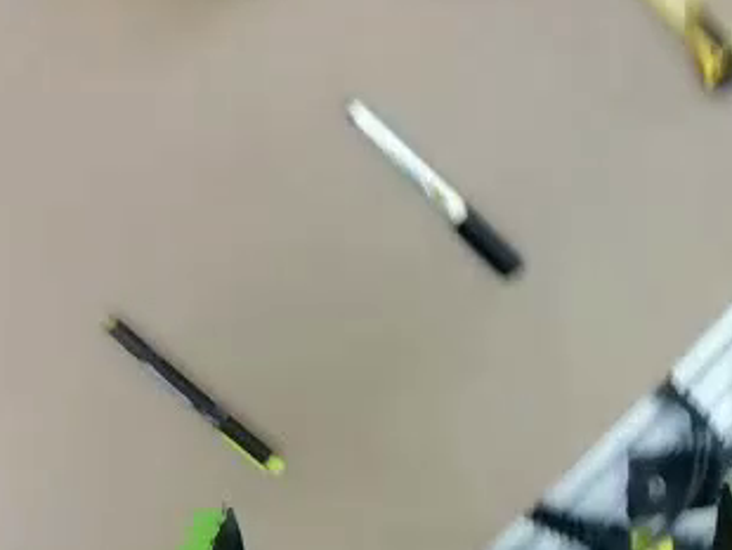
depth of the black-and-white marker at pixel column 438, row 187 Close to 48.4 centimeters.
Estimate how far from the lens pixel column 586, row 298 is. Maybe 50.7 centimeters.
What is the depth value of pixel column 530, row 36? That's 48.6 centimeters.
Report the point-to-point distance between pixel column 530, row 36 and the black-and-white marker at pixel column 438, row 187. I'd say 10.7 centimeters.
Looking at this photo, what's the depth of pixel column 463, row 503? 51.8 centimeters, roughly.
More than 100 centimeters between the camera and pixel column 574, row 515? No.
